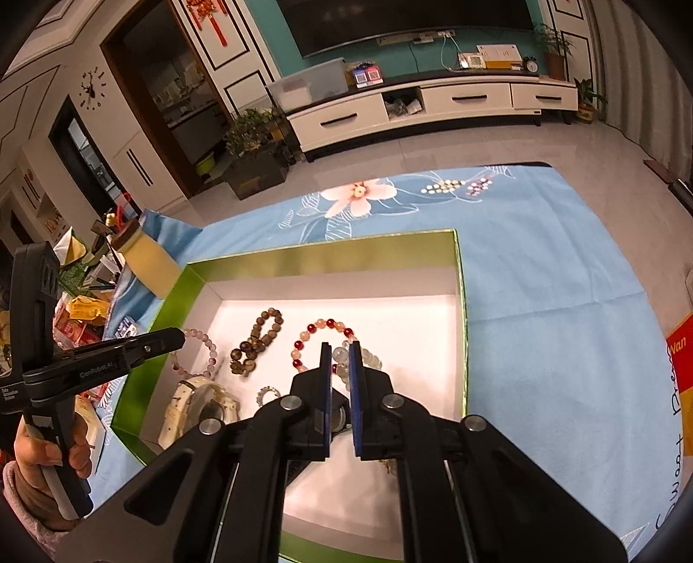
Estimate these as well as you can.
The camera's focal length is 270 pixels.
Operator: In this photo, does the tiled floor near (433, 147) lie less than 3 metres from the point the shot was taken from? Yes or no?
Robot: yes
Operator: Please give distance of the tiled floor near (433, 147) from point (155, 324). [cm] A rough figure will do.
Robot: ~156 centimetres
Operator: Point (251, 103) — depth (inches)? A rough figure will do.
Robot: ~62 inches
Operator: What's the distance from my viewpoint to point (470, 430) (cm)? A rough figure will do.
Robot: ~6 centimetres
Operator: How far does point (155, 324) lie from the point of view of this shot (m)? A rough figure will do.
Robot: ~0.22 metres
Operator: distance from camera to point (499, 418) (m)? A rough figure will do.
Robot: ~0.14 metres
